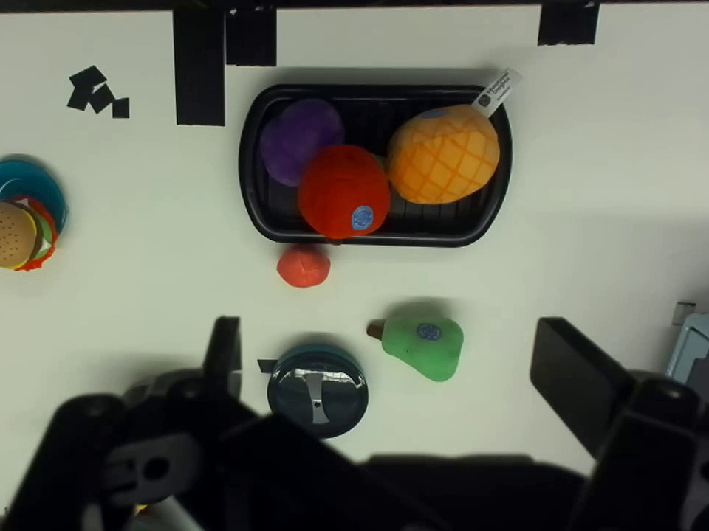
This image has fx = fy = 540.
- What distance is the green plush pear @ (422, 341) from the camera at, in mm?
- 544 mm
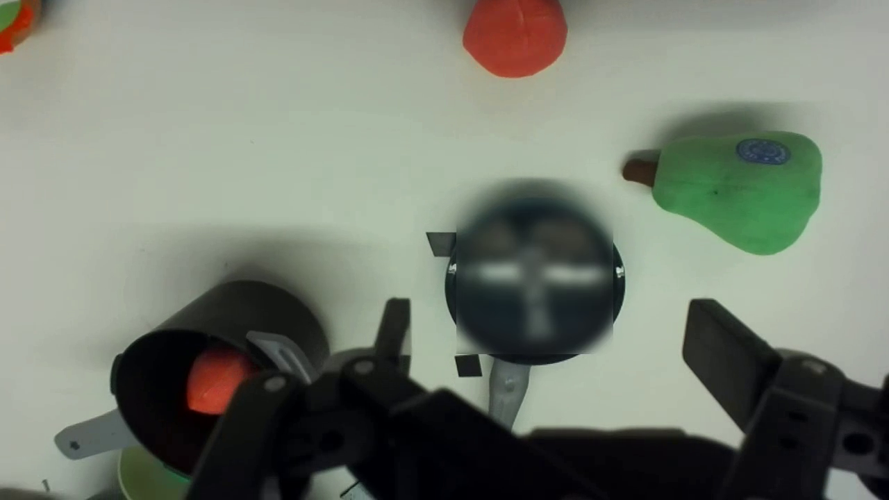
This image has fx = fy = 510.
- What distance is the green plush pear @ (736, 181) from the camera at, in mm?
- 259 mm
